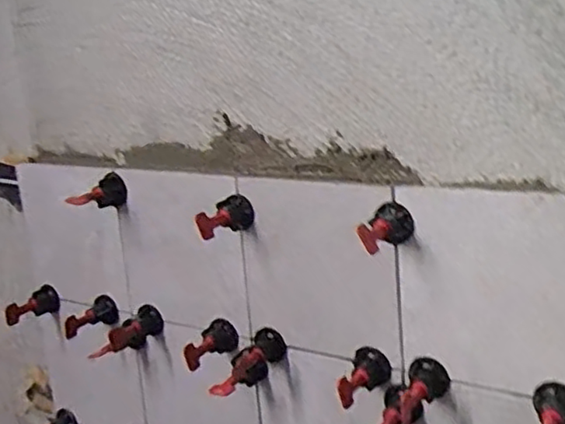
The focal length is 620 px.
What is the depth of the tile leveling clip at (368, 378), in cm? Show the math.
Edges: (337, 393), (388, 358)
Actual span ≈ 4.7 cm
Span in pixels = √((388 - 337)² + (393 - 358)²) = 62 px
Depth = focal length × actual span / span in pixels = 620 × 4.7 / 62 = 47.0 cm
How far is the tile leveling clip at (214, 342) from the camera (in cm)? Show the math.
Edges: (183, 355), (236, 329)
Actual span ≈ 5.2 cm
Span in pixels = √((236 - 183)² + (355 - 329)²) = 59 px
Depth = focal length × actual span / span in pixels = 620 × 5.2 / 59 = 54.6 cm
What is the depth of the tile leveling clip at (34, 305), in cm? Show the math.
Edges: (4, 312), (59, 297)
Actual span ≈ 6.0 cm
Span in pixels = √((59 - 4)² + (312 - 297)²) = 57 px
Depth = focal length × actual span / span in pixels = 620 × 6.0 / 57 = 65.3 cm
